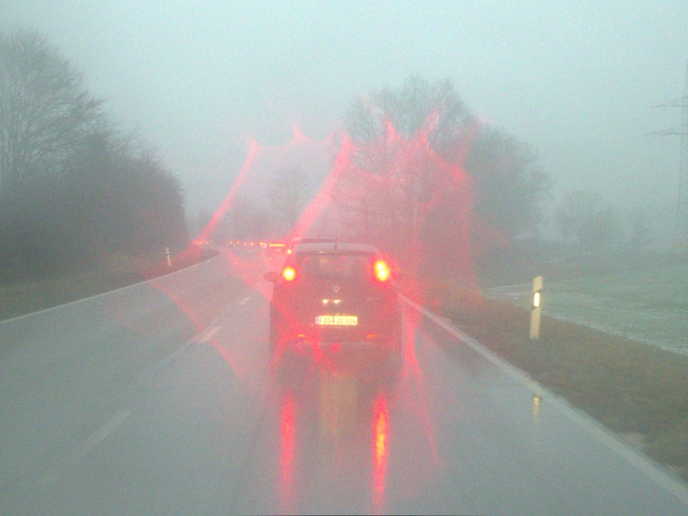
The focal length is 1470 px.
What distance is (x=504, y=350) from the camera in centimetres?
2073

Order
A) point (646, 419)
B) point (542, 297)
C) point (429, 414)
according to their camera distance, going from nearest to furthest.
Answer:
1. point (646, 419)
2. point (429, 414)
3. point (542, 297)

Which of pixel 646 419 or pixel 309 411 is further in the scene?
pixel 309 411

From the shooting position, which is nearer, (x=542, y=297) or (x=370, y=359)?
(x=370, y=359)

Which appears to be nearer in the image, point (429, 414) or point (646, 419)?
point (646, 419)

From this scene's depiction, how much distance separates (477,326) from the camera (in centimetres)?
2096

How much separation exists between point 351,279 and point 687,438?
745cm

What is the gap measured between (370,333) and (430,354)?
2.45ft

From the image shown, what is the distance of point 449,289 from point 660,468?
738 centimetres

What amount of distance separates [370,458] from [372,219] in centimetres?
283

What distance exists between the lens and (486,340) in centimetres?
2082

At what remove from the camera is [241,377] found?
17.3 meters

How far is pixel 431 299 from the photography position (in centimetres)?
1745

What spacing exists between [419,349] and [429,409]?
71 centimetres

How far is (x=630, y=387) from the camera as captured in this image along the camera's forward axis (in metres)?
13.8

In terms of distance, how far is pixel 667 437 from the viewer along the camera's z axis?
11573 mm

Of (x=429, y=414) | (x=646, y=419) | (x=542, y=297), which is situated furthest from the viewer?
(x=542, y=297)

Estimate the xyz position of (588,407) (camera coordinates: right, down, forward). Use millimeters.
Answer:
(2298, 1393, 13822)

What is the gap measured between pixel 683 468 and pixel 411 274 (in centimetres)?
784

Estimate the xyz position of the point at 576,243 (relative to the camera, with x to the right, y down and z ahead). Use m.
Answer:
(3.27, -0.21, 20.69)

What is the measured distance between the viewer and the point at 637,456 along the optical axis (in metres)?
10.4

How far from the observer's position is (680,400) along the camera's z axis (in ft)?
44.0

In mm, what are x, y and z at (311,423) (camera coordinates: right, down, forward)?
(-379, 1941, 17445)
